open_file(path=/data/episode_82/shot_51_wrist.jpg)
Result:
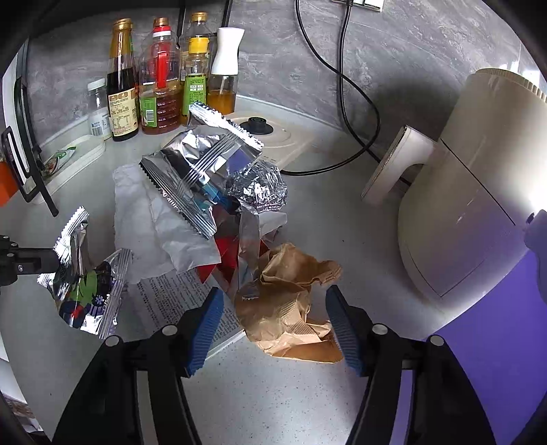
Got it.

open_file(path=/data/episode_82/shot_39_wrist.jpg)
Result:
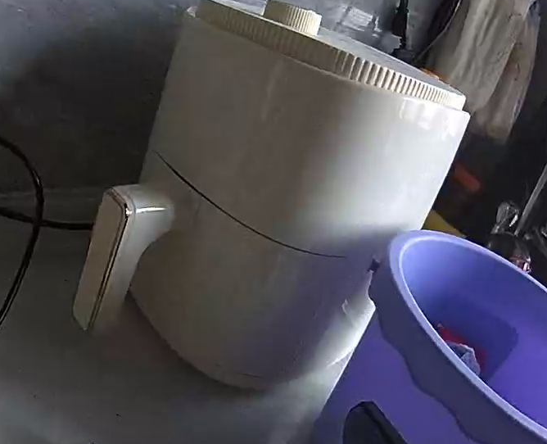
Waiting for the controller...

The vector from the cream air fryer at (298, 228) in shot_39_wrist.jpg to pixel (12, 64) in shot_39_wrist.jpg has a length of 25 centimetres.
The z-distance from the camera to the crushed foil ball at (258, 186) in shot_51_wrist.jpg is 14 centimetres.
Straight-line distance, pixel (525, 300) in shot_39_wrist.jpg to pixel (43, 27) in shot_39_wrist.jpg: 43 centimetres.
